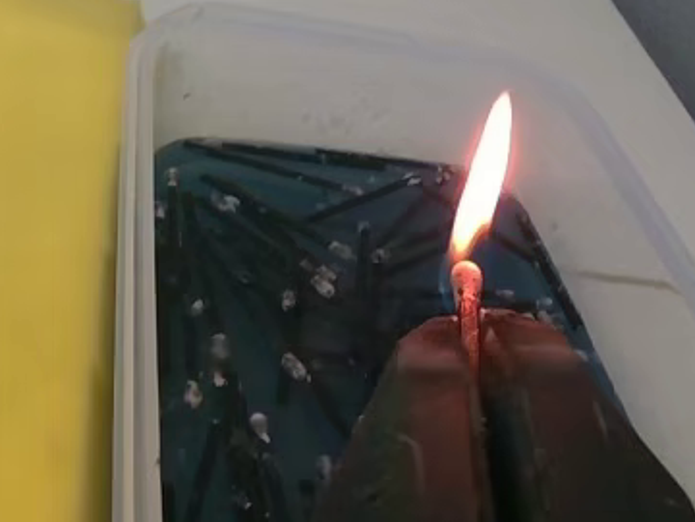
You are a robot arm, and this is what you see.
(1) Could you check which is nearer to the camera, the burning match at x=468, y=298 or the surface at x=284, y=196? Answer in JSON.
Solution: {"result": "burning match at x=468, y=298"}
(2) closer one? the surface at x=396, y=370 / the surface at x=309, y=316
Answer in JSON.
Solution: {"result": "surface at x=396, y=370"}
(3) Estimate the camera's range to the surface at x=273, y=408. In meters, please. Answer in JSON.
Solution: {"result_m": 0.183}
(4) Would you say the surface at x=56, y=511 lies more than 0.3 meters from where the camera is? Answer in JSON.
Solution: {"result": false}
